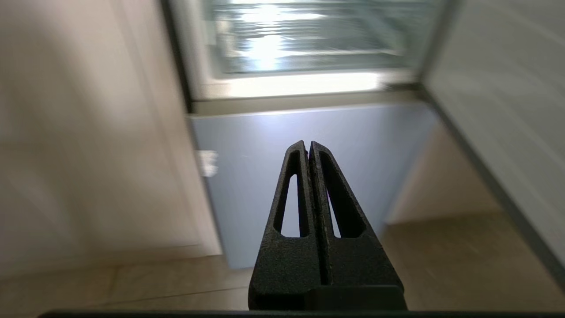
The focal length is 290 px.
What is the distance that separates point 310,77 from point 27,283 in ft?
4.388

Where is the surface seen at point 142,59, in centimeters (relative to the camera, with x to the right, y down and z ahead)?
(-29.3, -20.3, 60.3)

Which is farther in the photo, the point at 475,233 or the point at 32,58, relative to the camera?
the point at 475,233

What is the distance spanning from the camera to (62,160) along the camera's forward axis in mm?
761

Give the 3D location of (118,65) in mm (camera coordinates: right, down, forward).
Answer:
(-345, -192, 606)

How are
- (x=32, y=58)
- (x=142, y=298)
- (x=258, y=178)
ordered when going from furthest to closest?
(x=142, y=298), (x=258, y=178), (x=32, y=58)

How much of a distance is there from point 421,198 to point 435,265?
0.979 feet

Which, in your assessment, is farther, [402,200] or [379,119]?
[402,200]

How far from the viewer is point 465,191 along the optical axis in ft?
3.911

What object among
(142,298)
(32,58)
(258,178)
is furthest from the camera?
(142,298)

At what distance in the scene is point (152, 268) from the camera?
1177 mm

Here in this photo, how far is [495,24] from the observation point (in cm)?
46.4

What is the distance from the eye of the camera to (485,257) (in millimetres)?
1222

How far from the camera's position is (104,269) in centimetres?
116.3

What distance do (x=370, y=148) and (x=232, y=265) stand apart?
0.722m

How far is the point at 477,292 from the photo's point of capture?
1120 mm

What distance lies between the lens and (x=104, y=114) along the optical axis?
68.1 centimetres

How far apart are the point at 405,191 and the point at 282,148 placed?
0.653 meters

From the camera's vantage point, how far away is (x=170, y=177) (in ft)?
2.839

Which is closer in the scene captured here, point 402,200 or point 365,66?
point 365,66

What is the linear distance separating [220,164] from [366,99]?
39.4cm

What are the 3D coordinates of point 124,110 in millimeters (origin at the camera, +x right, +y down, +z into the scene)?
(-374, -110, 684)

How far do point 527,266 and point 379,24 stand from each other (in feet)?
4.078
